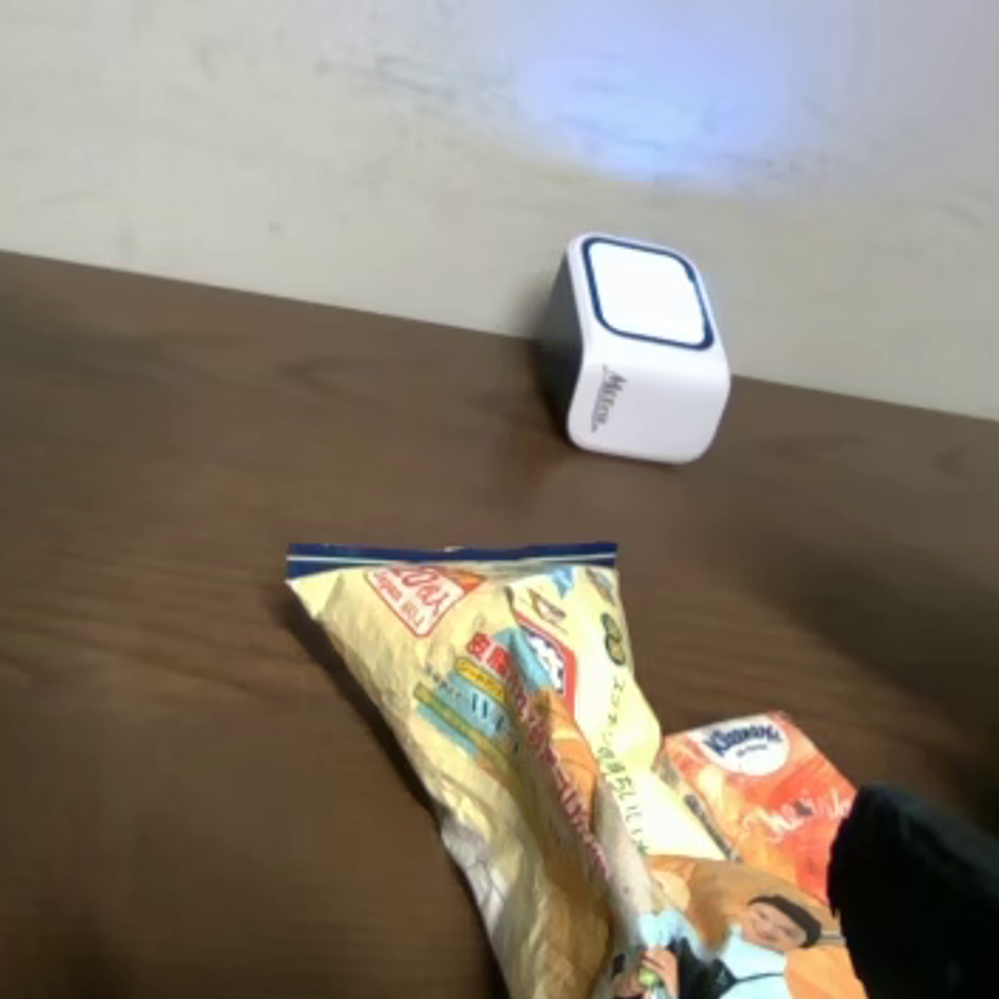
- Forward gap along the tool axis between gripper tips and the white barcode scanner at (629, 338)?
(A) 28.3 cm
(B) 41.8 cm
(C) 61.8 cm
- (B)
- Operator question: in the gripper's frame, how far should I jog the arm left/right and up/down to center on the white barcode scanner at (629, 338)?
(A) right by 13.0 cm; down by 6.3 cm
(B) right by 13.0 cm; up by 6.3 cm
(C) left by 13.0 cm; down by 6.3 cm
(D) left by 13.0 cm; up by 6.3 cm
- (A)
